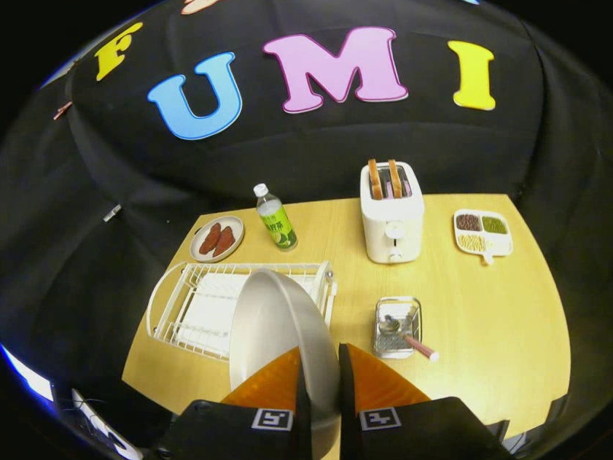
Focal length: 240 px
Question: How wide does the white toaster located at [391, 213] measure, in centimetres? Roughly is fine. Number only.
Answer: 11

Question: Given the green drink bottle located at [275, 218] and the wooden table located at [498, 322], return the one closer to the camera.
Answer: wooden table

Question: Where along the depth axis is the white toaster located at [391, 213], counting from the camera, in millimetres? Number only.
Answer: 405

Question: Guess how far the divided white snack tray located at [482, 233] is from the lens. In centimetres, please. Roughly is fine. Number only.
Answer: 48

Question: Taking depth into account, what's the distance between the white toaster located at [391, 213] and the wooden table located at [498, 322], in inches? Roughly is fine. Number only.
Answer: 13

